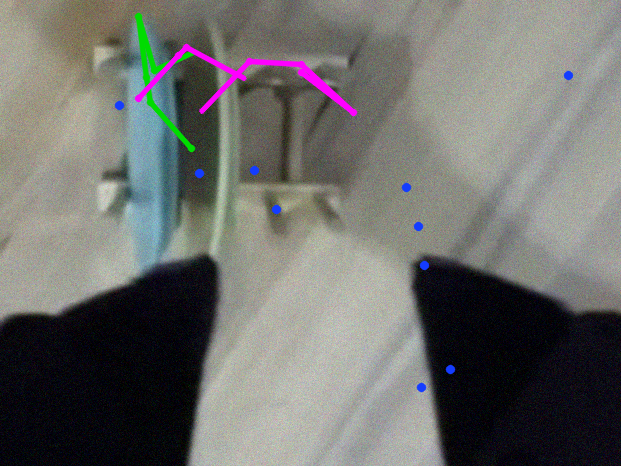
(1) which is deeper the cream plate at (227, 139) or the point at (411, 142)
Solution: The point at (411, 142)
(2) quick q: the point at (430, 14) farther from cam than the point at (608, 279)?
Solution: No
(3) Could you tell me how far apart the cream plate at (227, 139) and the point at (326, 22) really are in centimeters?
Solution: About 13.9 centimetres
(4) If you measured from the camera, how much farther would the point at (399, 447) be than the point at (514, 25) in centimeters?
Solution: About 6.3 centimetres
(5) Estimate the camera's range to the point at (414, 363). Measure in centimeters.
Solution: About 43.0 centimetres
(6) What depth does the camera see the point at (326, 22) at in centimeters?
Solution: About 36.6 centimetres
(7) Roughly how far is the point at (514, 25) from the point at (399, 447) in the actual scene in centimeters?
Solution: About 26.2 centimetres
